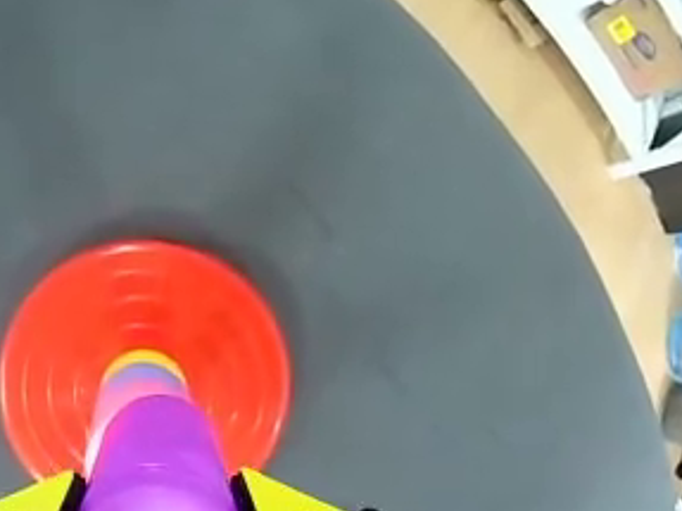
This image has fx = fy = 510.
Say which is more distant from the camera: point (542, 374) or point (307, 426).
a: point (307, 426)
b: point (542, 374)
b
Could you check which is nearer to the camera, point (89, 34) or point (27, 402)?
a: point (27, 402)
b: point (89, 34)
a
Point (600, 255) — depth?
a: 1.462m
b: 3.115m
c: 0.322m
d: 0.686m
a
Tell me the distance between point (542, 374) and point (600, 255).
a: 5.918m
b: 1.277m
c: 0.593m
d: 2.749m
b
